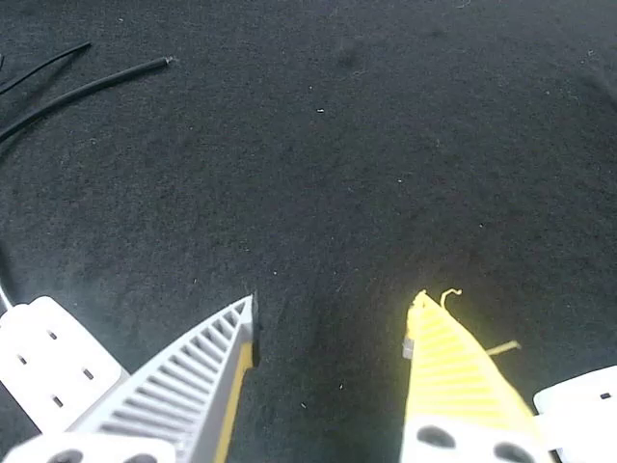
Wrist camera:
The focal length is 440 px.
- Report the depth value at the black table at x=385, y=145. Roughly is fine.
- 25 cm
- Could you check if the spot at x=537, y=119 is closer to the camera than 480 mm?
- yes
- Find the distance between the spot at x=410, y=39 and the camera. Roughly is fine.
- 30 cm
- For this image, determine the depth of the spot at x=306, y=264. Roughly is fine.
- 20 cm
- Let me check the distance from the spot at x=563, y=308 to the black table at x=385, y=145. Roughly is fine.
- 12 cm
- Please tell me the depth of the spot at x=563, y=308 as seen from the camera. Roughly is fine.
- 20 cm
